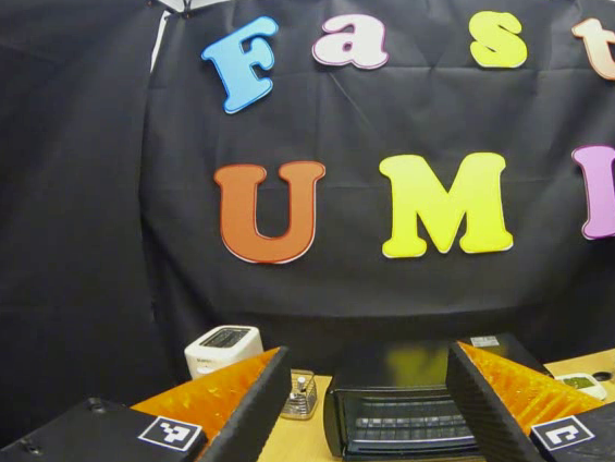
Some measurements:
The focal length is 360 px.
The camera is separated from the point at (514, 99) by 80.5 centimeters.
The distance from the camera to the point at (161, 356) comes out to 96.7 centimeters.
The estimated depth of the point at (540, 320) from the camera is 73.9 centimeters.
